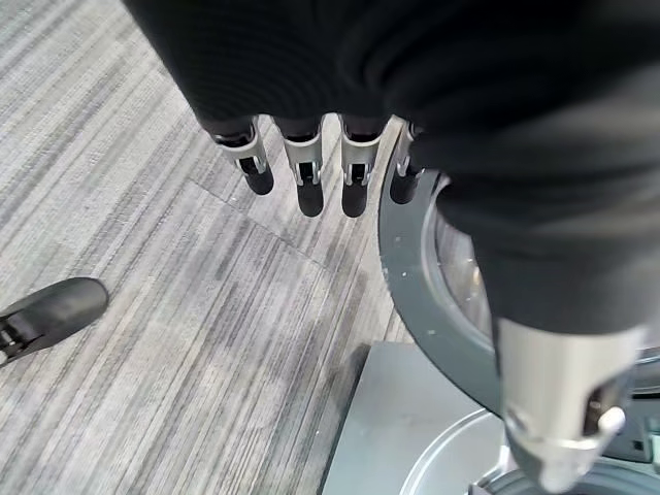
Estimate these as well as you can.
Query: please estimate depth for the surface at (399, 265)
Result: 0.44 m
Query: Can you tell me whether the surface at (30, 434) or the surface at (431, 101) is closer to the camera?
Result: The surface at (431, 101)
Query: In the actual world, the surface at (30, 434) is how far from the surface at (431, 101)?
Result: 0.54 m
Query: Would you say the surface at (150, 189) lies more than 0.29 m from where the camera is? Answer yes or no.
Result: Yes
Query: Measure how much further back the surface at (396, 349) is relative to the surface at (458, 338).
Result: 0.19 m
